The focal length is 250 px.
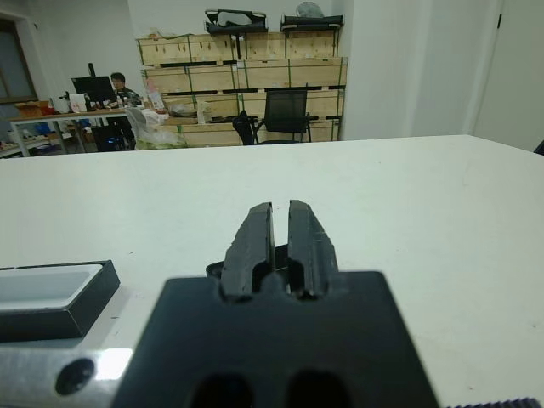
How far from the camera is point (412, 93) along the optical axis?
2.341 metres

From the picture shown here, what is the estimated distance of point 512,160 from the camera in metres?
0.435

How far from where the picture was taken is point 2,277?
6.31 inches

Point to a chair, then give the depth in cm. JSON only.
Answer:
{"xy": [284, 110], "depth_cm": 232.2}

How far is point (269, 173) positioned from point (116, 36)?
4116 millimetres

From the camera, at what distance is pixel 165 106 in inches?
102.61

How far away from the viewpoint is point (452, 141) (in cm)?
58.1

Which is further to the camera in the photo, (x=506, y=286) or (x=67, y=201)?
(x=67, y=201)

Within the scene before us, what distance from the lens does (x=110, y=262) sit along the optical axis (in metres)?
0.174

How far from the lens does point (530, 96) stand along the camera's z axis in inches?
69.22

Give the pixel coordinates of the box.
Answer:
(52,297)

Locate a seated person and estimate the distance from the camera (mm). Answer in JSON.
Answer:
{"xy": [119, 82], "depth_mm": 3169}

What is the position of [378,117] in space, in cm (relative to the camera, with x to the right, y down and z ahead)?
(95.1, -97.8, 245.3)

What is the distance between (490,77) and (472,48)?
29.5cm

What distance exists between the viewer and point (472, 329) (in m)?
0.139

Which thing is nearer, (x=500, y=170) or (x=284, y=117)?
(x=500, y=170)

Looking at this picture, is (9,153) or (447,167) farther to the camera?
(9,153)

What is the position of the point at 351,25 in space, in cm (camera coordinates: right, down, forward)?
(60.8, -165.8, 215.8)

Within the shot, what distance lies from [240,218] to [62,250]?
165 millimetres

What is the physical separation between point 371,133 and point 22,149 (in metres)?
3.983
